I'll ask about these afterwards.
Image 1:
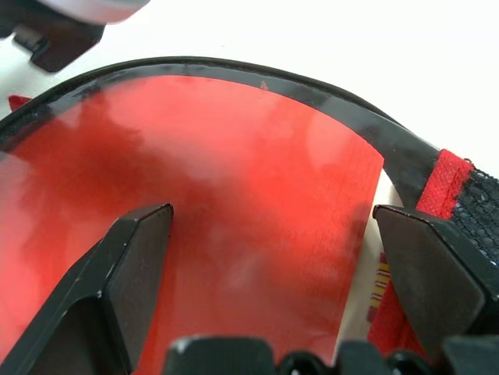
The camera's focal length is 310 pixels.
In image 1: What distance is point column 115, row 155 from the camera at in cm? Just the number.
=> 12
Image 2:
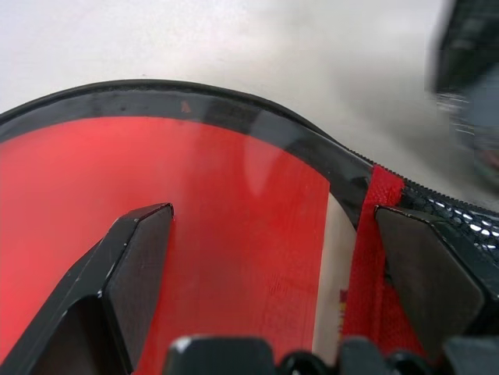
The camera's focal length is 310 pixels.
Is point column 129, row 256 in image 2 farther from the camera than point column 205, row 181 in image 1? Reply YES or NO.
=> NO
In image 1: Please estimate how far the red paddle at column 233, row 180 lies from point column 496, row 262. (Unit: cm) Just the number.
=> 9
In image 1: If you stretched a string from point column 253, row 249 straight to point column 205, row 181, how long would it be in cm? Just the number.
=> 3
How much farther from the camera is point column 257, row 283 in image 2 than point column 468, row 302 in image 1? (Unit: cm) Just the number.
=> 4
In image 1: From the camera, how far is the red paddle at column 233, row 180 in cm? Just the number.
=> 12
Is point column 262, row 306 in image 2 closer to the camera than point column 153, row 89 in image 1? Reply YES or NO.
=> YES
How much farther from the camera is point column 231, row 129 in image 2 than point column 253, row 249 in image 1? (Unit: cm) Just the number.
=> 2
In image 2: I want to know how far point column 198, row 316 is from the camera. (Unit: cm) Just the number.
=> 9
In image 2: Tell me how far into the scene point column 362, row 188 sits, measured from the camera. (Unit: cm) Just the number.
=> 11
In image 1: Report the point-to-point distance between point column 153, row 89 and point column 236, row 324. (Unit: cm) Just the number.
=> 11
